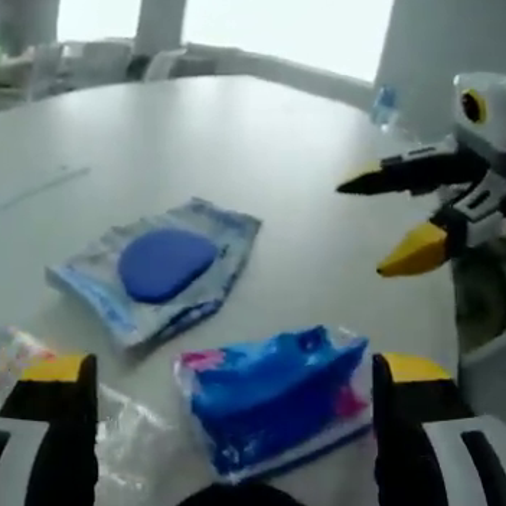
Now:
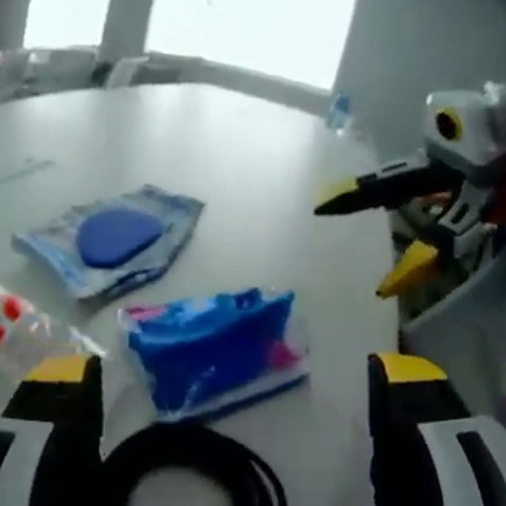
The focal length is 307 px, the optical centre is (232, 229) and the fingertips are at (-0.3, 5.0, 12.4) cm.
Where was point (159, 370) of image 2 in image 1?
[220, 434]
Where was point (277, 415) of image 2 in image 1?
[340, 467]
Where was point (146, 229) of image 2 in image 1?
[198, 254]
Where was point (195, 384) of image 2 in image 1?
[256, 440]
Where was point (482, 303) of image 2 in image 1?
out of view
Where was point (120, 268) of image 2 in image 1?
[171, 303]
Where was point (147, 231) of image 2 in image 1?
[199, 256]
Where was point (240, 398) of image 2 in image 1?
[303, 454]
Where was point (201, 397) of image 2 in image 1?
[262, 454]
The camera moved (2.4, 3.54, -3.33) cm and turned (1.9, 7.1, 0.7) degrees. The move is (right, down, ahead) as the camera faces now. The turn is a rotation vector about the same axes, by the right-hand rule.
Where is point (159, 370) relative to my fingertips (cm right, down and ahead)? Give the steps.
Match in image 1: (220, 434)
Lens distortion: too large to triangulate
Depth by eye ≈ 18.0 cm
Right of the camera ≈ -4.8 cm
Down from the camera ≈ 9.1 cm
From the fingertips = (right, down, depth) − fingertips = (-4.8, 9.1, 18.0) − (-0.3, 5.0, 12.4) = (-4.5, 4.1, 5.6) cm
If I closed now, would that point be between the fingertips? no
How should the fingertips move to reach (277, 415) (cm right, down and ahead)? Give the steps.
Match in image 1: (340, 467)
Lens distortion: too large to triangulate
Depth by eye ≈ 19.1 cm
Right of the camera ≈ 3.2 cm
Down from the camera ≈ 13.5 cm
From the fingertips = (right, down, depth) − fingertips = (3.2, 13.5, 19.1) − (-0.3, 5.0, 12.4) = (3.5, 8.5, 6.7) cm
If I closed now, would that point be between the fingertips? no
